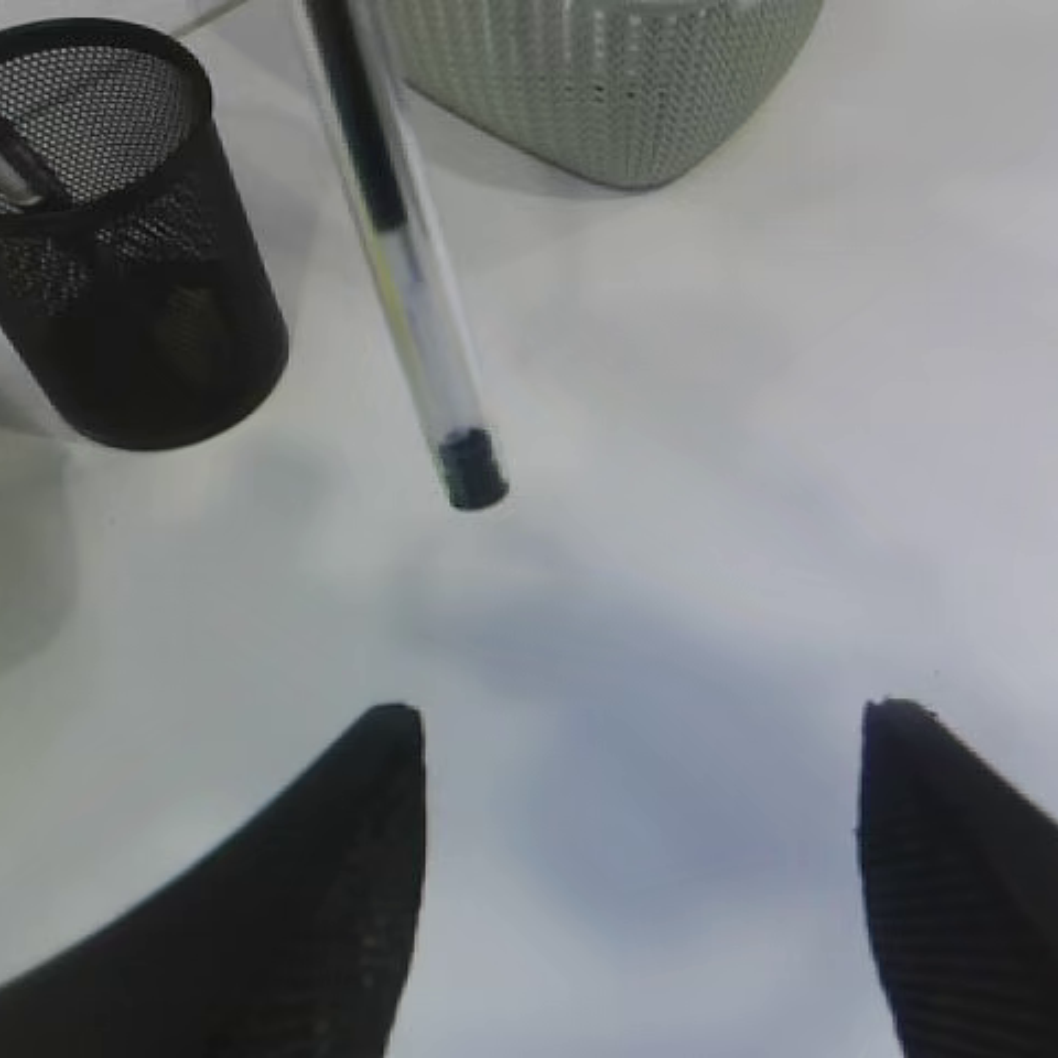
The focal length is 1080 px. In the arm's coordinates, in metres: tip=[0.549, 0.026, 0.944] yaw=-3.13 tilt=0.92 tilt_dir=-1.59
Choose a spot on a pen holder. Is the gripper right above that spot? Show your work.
Pen holder: pixel (131, 296)
Going straight down, the gripper lands at: (608, 994)
Gap right in the image ≈ -0.136 m
Gap up in the image ≈ 0.169 m
Image right, in the arm's axes = (cos(yaw), sin(yaw)) = (cos(-3.13), sin(-3.13)) = (-1.000, -0.012)
Image up, in the arm's axes = (-sin(yaw), cos(yaw)) = (0.012, -1.000)
Move = gap right * image right + gap up * image up = -0.136 * (-1.000, -0.012) + 0.169 * (0.012, -1.000) = (0.138, -0.167) m
Target = tip + move = (0.549, 0.026) + (0.138, -0.167) = (0.687, -0.141) m
Distance to move = sqrt(0.138^2 + (-0.167)^2) = 0.217 m
Lined up (within 0.02 m)? 0.217 >= 0.02, so no
